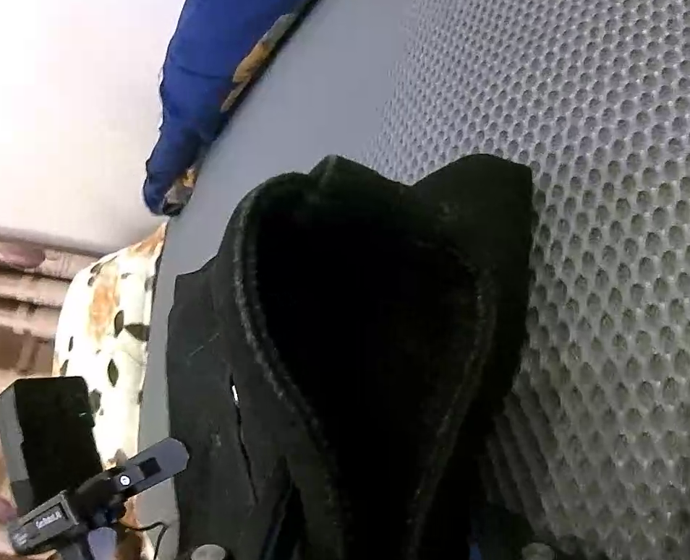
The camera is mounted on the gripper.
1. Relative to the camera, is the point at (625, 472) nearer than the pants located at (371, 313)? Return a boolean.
True
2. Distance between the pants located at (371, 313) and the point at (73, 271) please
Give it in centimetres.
128.6 centimetres
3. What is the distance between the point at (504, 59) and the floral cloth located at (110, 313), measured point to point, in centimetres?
88.2 centimetres
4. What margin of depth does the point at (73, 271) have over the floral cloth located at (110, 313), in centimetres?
29.1 centimetres
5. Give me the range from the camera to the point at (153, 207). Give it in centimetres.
73.3 centimetres
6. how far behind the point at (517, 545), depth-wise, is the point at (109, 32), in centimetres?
43.0 centimetres
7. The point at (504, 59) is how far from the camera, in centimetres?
13.9 centimetres
